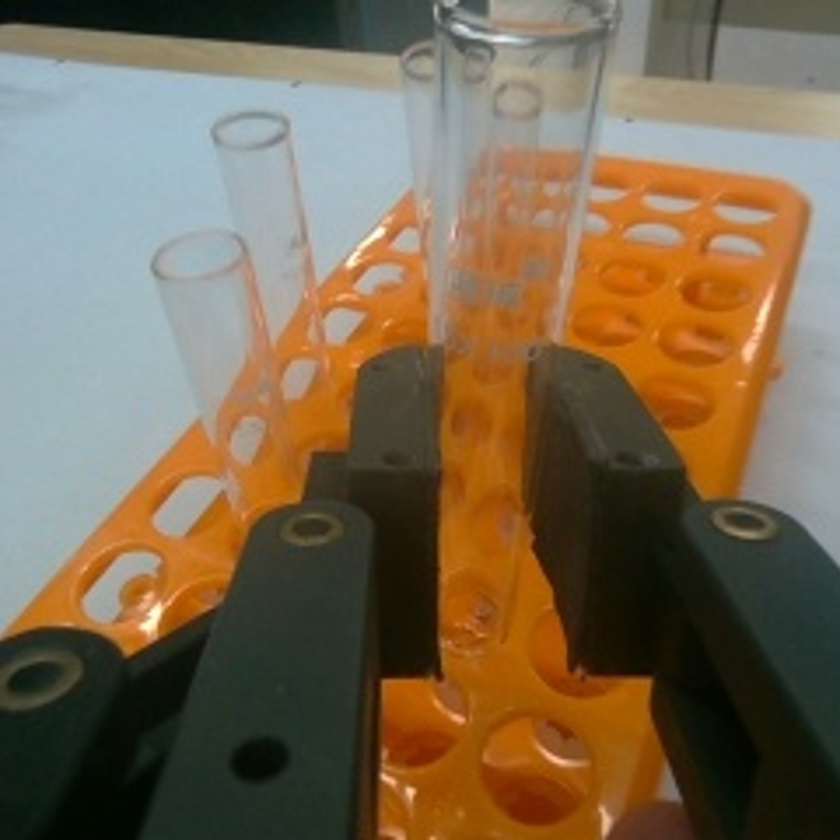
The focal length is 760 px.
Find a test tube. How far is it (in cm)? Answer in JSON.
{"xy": [201, 267], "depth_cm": 11.8}
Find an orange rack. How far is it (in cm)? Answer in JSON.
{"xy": [523, 757], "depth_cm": 12.3}
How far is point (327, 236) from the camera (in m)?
0.332
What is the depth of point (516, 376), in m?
0.081
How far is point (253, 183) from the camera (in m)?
0.147
